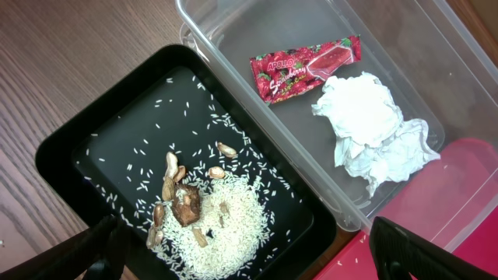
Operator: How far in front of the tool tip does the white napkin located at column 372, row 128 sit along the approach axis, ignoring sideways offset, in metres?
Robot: 0.194 m
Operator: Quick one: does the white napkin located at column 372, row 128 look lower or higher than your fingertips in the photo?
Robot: Higher
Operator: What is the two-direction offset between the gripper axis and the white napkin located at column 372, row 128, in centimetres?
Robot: Right by 14.1 cm and down by 4.2 cm
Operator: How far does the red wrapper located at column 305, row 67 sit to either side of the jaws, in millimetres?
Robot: Right by 66 mm
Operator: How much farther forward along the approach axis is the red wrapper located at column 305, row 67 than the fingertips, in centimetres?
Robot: 23.2 cm
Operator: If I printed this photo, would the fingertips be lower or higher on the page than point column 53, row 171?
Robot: Lower
